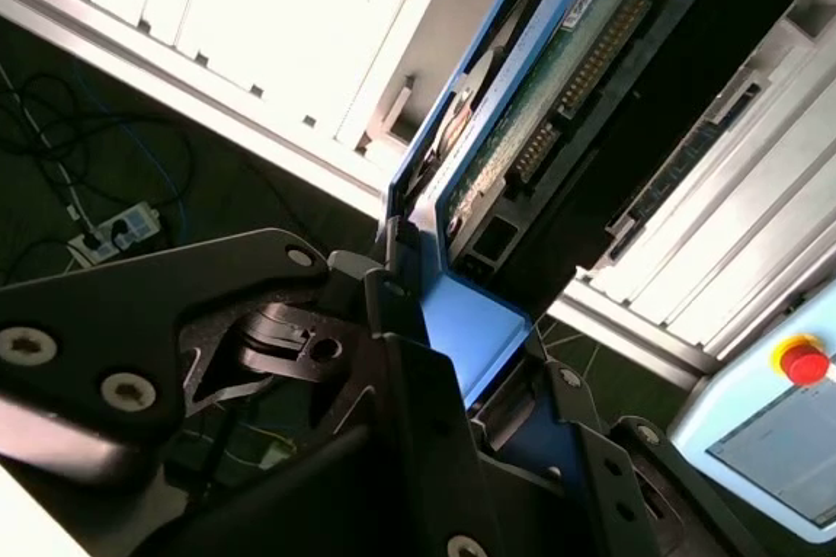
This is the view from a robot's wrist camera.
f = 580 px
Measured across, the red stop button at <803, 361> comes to 3.0 centimetres.
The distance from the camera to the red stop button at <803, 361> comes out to 41.1 centimetres.
